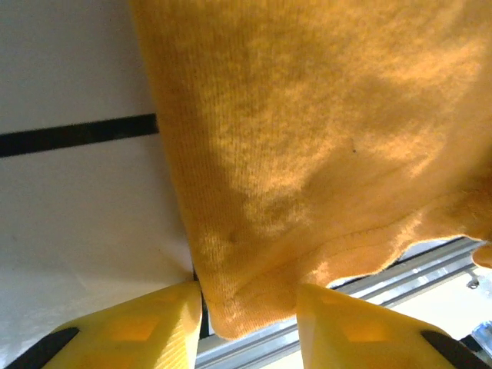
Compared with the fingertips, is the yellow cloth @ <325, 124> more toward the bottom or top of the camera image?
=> top
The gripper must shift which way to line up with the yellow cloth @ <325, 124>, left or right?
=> right
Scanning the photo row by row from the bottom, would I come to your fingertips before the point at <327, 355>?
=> no
